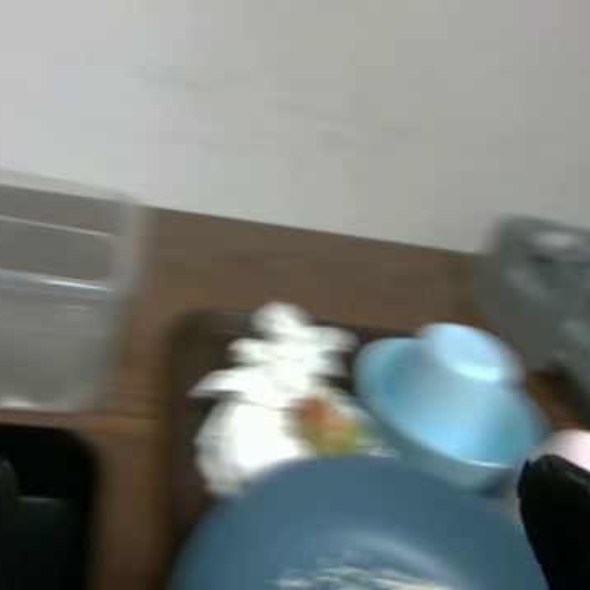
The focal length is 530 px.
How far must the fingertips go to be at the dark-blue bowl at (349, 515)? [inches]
Measured at the fingertips, my distance to the dark-blue bowl at (349, 515) is 8.6 inches.
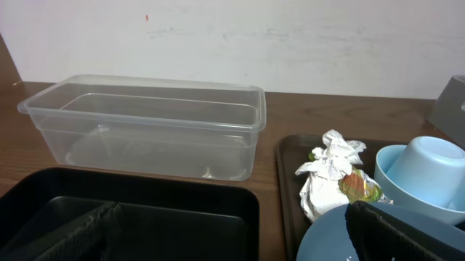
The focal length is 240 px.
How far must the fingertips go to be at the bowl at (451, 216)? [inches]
Measured at the fingertips, my distance to the bowl at (451, 216) is 11.3 inches.
